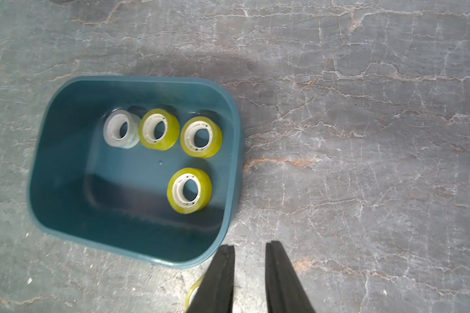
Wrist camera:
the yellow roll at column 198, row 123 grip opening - 5cm
